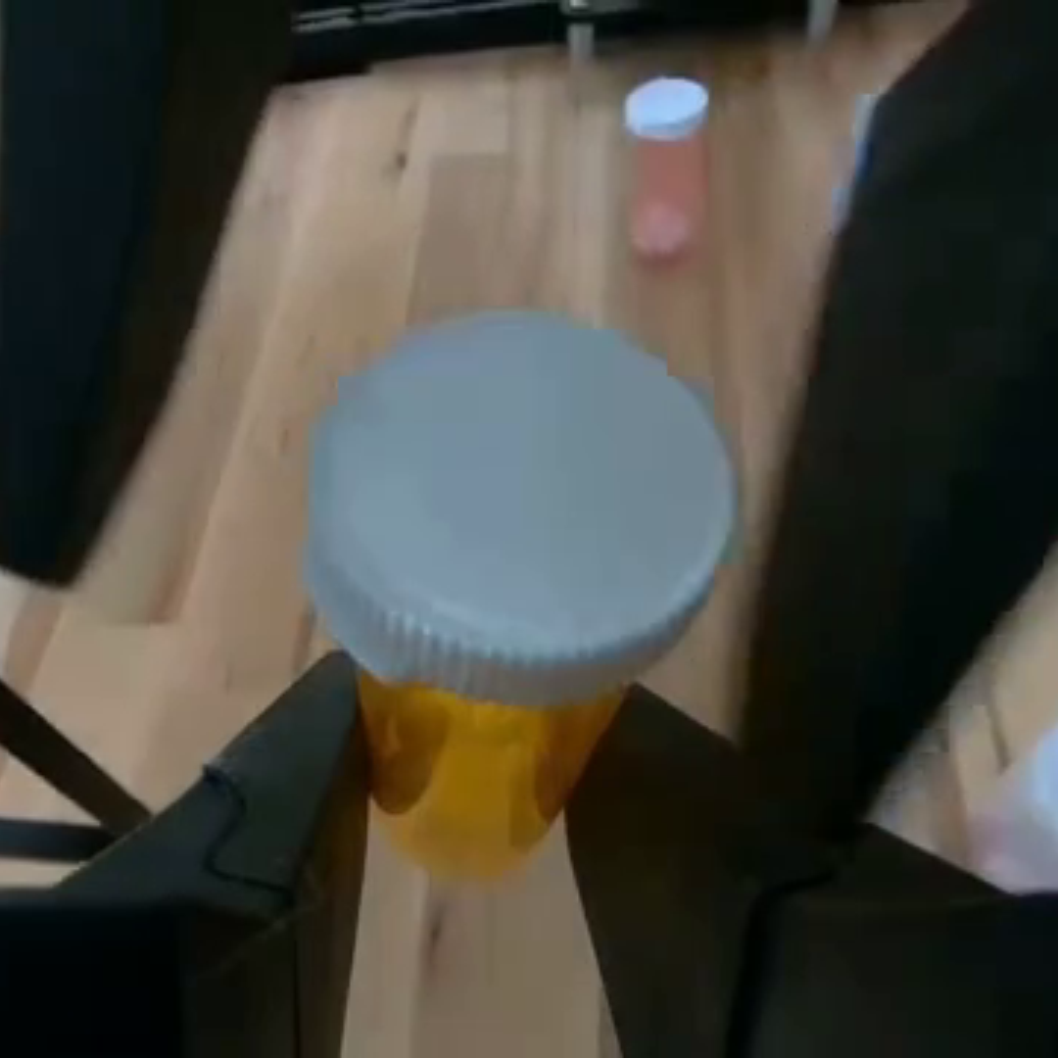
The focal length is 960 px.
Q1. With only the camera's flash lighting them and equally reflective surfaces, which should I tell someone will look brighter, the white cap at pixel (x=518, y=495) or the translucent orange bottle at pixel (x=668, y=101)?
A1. the white cap

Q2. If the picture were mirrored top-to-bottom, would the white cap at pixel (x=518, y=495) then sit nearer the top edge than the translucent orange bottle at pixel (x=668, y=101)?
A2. yes

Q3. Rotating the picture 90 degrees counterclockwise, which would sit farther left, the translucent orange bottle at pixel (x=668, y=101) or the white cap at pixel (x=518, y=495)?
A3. the translucent orange bottle

